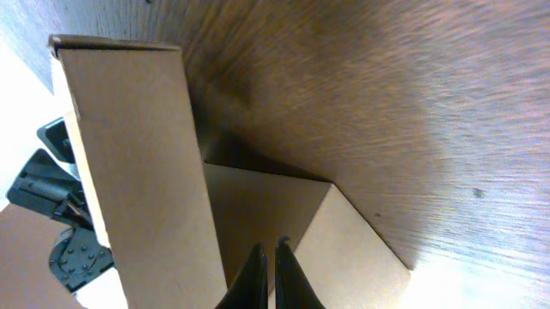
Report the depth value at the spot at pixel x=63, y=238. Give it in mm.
Approx. 346 mm.
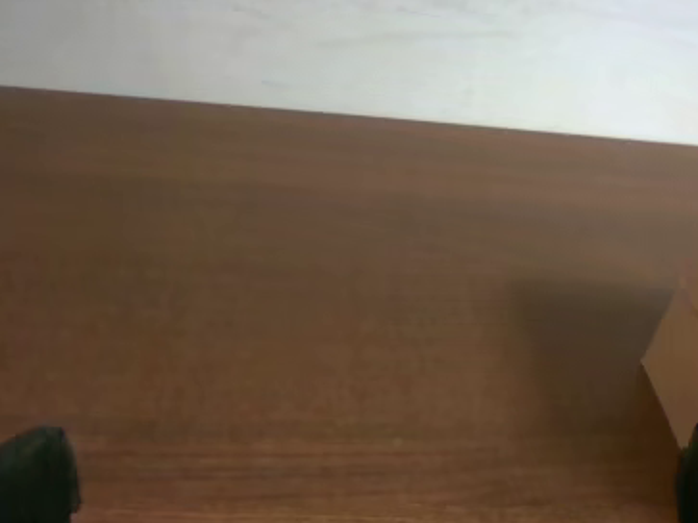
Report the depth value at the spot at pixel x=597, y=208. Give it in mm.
Approx. 505 mm.
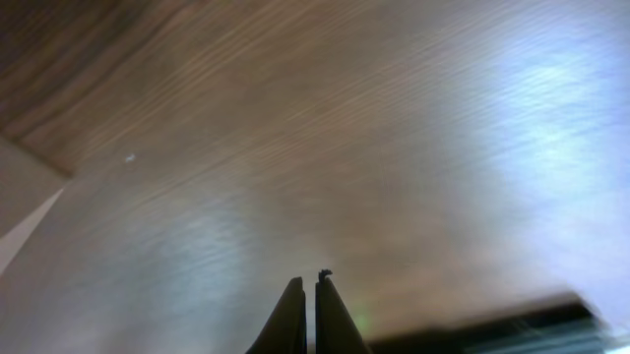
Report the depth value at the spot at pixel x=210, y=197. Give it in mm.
Approx. 212 mm.
